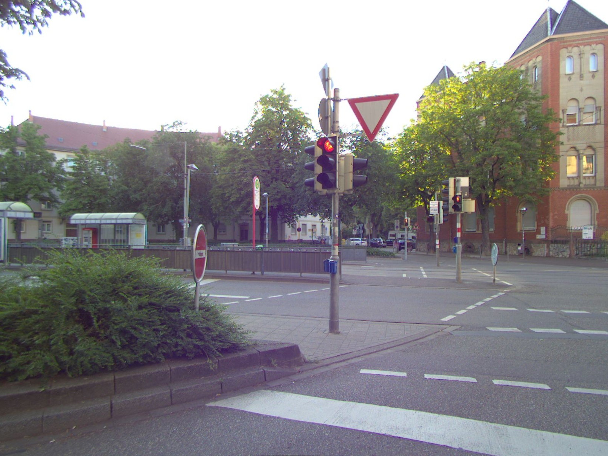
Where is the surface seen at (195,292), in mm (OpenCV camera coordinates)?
(-2901, 1636, 9856)

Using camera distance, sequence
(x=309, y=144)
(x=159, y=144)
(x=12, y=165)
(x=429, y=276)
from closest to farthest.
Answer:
(x=309, y=144)
(x=429, y=276)
(x=159, y=144)
(x=12, y=165)

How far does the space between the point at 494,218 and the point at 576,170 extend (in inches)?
298

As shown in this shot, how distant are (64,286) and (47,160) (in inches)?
2020

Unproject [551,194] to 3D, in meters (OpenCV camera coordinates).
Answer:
(19.68, -2.57, 30.42)

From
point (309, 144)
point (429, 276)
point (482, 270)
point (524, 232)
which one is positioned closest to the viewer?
point (309, 144)

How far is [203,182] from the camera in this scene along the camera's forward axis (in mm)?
43309

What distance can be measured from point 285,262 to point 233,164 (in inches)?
898

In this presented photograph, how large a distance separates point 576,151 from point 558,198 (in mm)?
3700

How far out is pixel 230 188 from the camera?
3516cm

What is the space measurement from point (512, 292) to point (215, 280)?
8.78m

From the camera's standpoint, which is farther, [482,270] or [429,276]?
[482,270]

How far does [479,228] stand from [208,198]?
27.1m

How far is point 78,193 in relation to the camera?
131 ft

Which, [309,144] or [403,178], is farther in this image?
[403,178]

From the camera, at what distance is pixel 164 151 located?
3926 centimetres

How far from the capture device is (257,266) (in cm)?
1338

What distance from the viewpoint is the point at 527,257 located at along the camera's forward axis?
27.8 meters

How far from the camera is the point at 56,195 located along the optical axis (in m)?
47.1

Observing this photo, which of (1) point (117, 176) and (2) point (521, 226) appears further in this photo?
(1) point (117, 176)

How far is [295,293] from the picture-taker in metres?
9.80

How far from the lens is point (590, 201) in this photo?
29793 millimetres

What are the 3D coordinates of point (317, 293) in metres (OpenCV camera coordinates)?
(0.35, 1.67, 9.94)
